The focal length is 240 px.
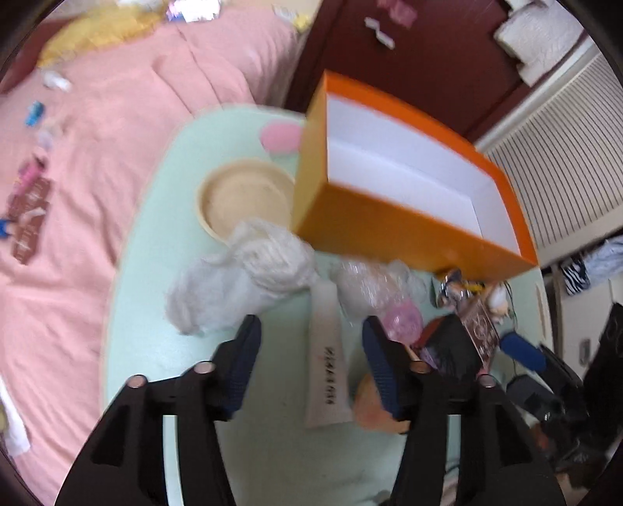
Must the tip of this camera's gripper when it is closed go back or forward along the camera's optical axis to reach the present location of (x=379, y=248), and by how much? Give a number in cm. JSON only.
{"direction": "forward", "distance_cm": 2.0}

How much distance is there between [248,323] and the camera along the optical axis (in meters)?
0.103

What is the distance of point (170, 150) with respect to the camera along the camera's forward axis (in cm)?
16.0

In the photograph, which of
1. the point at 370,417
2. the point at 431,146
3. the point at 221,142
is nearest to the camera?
the point at 370,417

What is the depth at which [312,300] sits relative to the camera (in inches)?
5.31

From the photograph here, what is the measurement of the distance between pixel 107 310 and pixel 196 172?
0.466 feet

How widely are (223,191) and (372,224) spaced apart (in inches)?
4.62

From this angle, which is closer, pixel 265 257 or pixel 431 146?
pixel 265 257

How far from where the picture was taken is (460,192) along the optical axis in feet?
0.854

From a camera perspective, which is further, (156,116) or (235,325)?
(156,116)

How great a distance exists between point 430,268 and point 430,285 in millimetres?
17

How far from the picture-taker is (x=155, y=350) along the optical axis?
10.8cm

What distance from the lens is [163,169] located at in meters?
0.152

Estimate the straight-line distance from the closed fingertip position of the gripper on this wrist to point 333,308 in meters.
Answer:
0.017

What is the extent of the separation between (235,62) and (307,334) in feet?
1.427

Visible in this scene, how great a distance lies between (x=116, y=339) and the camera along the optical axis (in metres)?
0.101

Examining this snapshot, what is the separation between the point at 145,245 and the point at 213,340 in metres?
0.076

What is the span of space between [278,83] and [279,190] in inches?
22.28

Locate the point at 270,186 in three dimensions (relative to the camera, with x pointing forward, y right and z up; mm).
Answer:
(186, -31, 60)

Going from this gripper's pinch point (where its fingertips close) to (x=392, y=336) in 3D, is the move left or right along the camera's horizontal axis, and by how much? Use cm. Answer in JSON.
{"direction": "right", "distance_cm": 5.1}

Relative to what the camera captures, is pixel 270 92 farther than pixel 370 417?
Yes

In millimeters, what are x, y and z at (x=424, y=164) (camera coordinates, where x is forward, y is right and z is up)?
(230, 127, 107)

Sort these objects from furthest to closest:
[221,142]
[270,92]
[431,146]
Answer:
[270,92] > [431,146] > [221,142]

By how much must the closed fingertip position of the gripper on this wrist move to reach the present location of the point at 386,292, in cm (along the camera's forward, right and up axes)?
(0.3, 4.5, 1.7)

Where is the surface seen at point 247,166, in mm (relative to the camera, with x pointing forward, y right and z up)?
(176, -49, 76)

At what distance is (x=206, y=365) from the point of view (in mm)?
74

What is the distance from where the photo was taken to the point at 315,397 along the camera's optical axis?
126 millimetres
